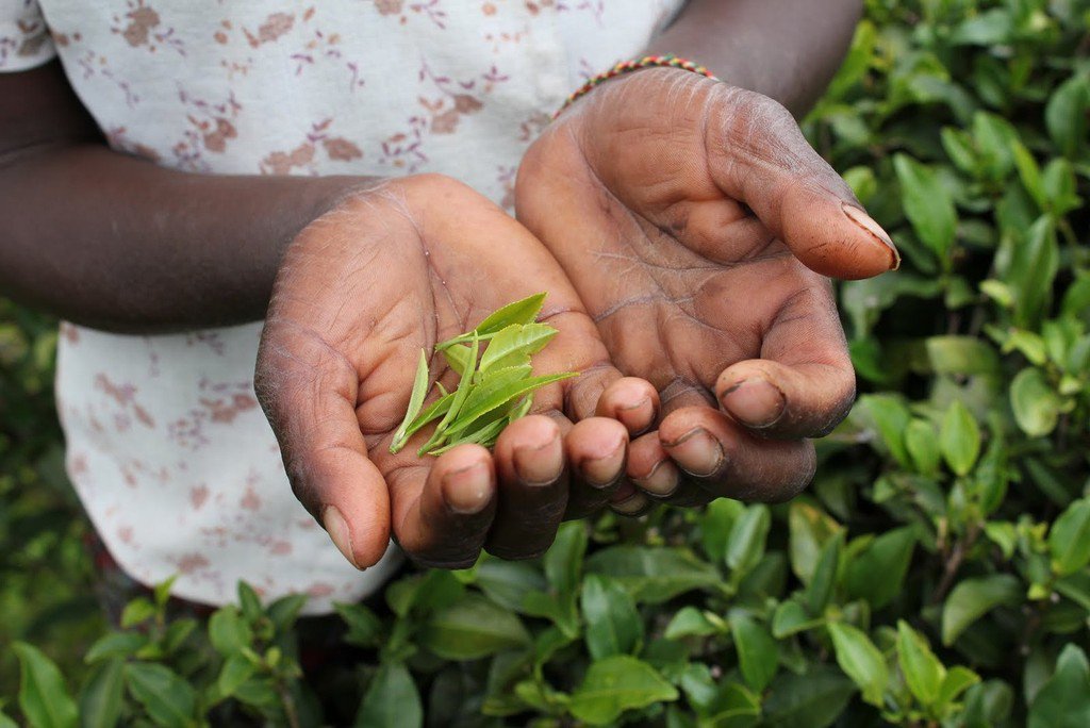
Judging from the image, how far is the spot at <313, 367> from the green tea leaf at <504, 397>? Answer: A string stretched from the spot at <313, 367> to the green tea leaf at <504, 397> would measure 6.7 cm.
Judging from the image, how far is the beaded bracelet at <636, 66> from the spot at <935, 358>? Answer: A string stretched from the beaded bracelet at <636, 66> to the spot at <935, 358> would measure 17.4 cm.
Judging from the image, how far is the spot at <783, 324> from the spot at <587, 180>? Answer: A string stretched from the spot at <783, 324> to the spot at <587, 180> would measure 11.5 cm.
